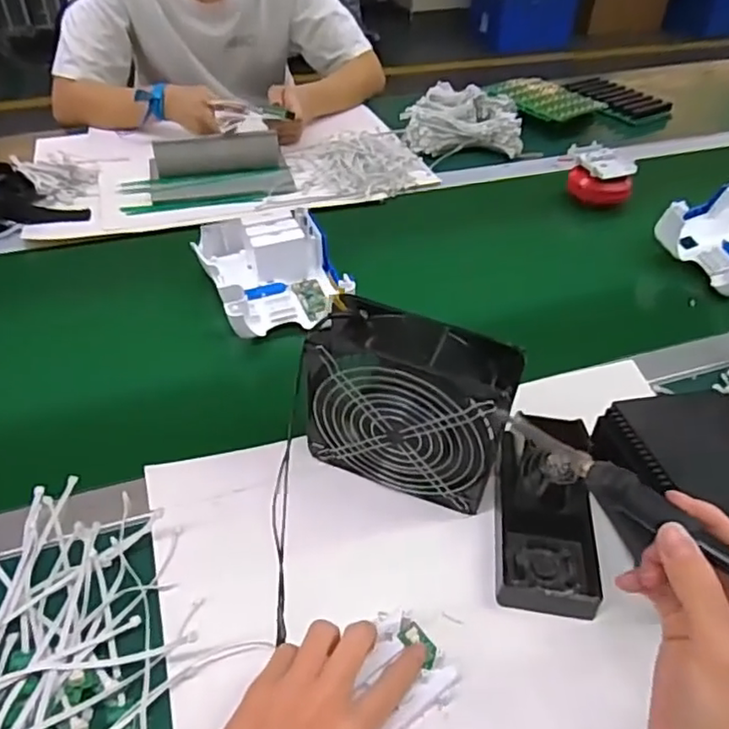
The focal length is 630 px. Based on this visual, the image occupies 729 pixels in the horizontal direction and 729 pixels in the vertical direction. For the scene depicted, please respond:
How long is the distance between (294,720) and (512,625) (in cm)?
17.8

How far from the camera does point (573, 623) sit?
0.444 meters

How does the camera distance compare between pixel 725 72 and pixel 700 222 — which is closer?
pixel 700 222

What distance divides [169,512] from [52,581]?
0.091m

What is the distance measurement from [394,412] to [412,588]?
0.130 metres

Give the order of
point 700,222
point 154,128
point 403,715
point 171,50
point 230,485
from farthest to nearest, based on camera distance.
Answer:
point 171,50 → point 154,128 → point 700,222 → point 230,485 → point 403,715

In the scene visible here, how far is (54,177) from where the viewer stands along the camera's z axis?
33.91 inches

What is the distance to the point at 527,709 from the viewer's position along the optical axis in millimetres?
403

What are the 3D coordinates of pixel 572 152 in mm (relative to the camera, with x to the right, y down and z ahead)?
(295, -301, 890)

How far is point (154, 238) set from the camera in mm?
863

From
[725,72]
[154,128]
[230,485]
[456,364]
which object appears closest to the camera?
[456,364]

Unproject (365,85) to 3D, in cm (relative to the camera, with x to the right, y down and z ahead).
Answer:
(0.2, -50.5, 113.6)

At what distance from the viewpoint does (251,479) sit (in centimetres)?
50.8

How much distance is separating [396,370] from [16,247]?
23.02 inches

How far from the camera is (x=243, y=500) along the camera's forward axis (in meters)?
0.500

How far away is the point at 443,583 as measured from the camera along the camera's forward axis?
1.532 feet

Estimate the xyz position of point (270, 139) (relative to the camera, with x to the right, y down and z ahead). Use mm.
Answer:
(-136, -325, 906)

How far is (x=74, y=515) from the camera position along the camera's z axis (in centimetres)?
49.4

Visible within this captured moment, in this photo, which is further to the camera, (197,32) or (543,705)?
(197,32)

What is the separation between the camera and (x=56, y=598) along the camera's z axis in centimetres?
44.1

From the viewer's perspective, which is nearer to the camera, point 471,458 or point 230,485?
point 471,458

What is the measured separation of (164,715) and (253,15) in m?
1.140

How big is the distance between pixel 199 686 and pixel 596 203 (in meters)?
0.780
